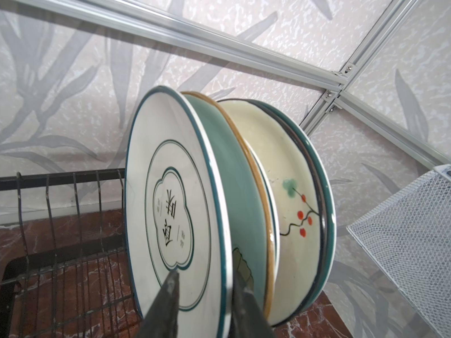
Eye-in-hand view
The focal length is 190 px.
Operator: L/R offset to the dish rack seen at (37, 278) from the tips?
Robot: Left 29.9cm.
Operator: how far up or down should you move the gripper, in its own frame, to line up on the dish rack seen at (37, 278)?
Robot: Down 22.7cm.
